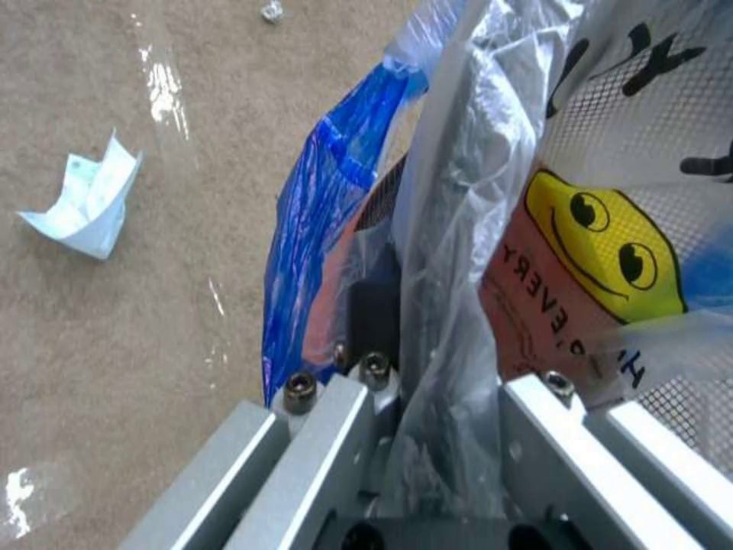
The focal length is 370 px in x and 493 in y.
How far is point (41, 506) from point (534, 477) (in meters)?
0.436

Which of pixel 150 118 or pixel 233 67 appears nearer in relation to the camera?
pixel 150 118

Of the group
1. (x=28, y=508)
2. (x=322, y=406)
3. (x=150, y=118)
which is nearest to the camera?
(x=322, y=406)

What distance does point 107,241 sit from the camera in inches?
15.16

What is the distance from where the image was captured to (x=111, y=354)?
15.30 inches

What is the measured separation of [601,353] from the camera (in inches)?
7.99

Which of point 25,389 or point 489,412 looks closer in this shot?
point 489,412

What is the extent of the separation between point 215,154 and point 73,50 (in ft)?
0.602

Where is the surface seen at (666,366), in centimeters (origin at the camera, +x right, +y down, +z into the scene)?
(14.5, 3.4, 17.9)

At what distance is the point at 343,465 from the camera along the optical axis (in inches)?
3.04

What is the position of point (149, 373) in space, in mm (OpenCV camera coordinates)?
(-234, 81, 400)

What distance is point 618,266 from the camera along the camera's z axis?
0.621 ft

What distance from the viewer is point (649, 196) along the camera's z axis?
166 mm

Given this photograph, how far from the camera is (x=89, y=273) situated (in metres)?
0.398

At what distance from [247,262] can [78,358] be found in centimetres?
19.1

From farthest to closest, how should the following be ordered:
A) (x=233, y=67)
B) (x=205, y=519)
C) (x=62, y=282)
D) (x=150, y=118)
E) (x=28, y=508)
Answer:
(x=233, y=67), (x=150, y=118), (x=62, y=282), (x=28, y=508), (x=205, y=519)

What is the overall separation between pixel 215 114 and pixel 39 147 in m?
0.197

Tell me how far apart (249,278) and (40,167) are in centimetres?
23.7

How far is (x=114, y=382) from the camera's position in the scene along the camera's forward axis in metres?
0.384

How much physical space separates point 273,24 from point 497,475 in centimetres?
65.1

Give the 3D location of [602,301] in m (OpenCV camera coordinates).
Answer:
(0.127, 0.011, 0.200)

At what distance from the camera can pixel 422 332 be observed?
0.329 feet

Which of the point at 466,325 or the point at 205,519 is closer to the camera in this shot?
the point at 205,519
